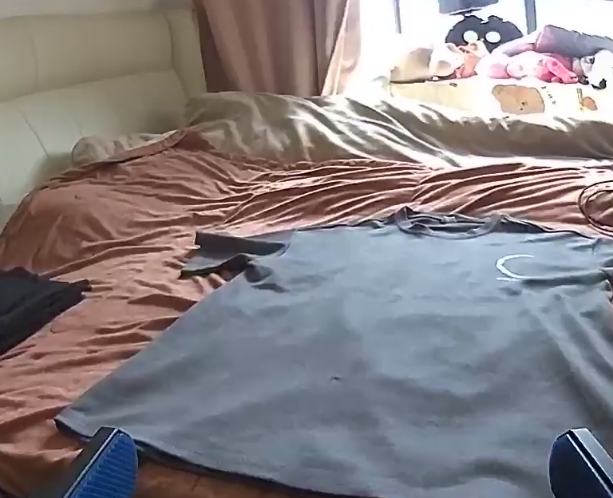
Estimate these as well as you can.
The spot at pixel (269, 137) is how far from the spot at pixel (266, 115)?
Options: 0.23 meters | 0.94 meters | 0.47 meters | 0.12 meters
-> 0.12 meters
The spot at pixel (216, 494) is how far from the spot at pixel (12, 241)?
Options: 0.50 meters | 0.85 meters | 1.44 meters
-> 0.85 meters
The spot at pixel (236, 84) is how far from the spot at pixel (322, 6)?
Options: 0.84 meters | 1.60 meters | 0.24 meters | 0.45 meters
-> 0.45 meters
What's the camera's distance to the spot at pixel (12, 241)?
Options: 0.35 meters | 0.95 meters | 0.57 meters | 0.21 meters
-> 0.95 meters
